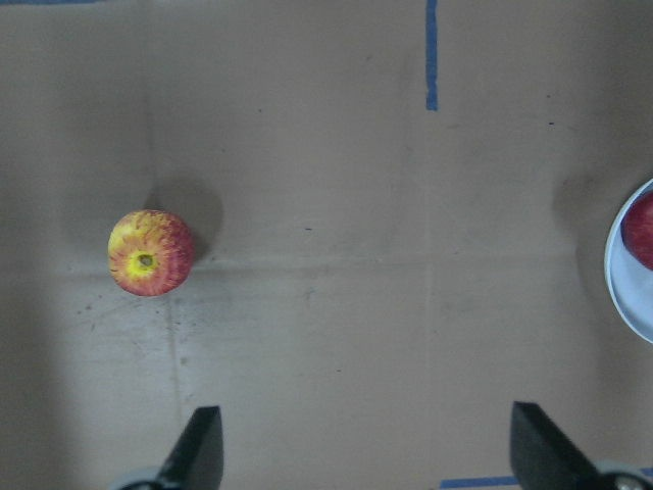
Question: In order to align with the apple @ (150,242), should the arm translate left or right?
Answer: left

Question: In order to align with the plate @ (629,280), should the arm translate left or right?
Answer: right

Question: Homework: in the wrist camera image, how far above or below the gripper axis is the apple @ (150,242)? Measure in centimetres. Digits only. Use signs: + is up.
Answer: 3.9

